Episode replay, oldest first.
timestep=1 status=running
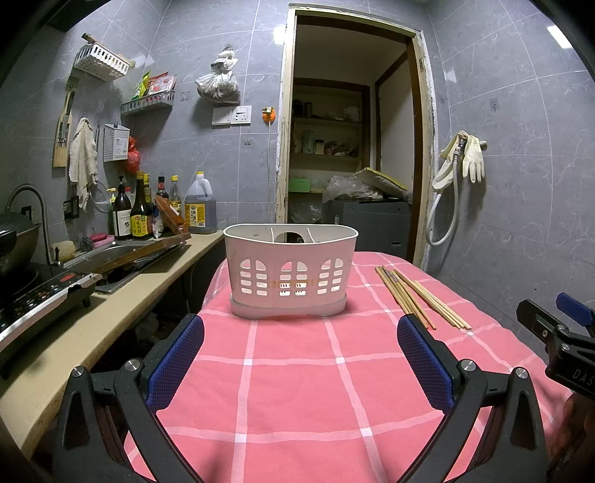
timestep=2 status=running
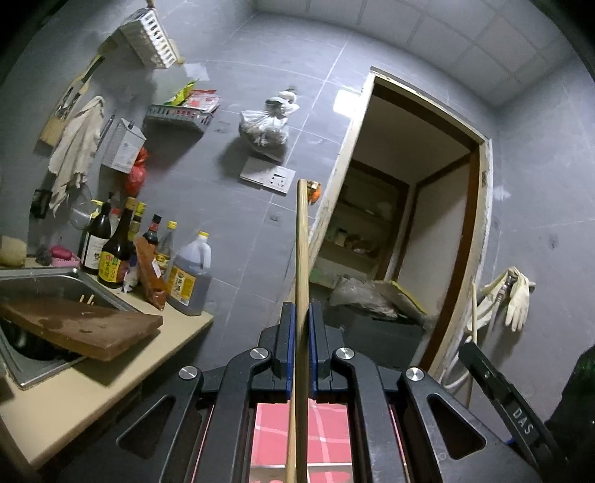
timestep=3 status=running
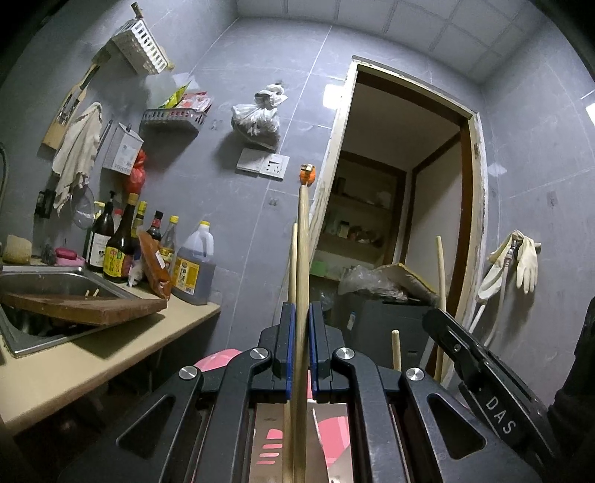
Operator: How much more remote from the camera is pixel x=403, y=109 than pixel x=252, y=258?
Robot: Subtracting the depth of pixel x=252, y=258 from that of pixel x=403, y=109 gives 54.6 cm.
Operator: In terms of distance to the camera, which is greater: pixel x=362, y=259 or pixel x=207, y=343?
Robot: Looking at pixel x=362, y=259 and pixel x=207, y=343, the one further back is pixel x=362, y=259.
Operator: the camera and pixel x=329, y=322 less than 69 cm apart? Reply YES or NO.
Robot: NO
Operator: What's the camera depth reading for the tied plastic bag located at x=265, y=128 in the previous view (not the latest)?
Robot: The depth of the tied plastic bag located at x=265, y=128 in the previous view (not the latest) is 65.1 cm.
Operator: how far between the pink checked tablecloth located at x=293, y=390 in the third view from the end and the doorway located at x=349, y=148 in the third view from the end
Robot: The 3D distance between the pink checked tablecloth located at x=293, y=390 in the third view from the end and the doorway located at x=349, y=148 in the third view from the end comes to 231.5 cm.
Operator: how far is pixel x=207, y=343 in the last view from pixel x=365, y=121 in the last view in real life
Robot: The straight-line distance between pixel x=365, y=121 in the last view and pixel x=207, y=343 in the last view is 184.4 cm.
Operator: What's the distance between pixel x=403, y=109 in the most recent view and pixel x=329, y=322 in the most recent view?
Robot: The 3D distance between pixel x=403, y=109 in the most recent view and pixel x=329, y=322 in the most recent view comes to 160.5 cm.
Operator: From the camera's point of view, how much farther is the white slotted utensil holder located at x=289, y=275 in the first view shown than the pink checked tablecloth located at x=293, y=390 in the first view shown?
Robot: The difference in camera distance, the white slotted utensil holder located at x=289, y=275 in the first view shown minus the pink checked tablecloth located at x=293, y=390 in the first view shown, is 11.0 cm.
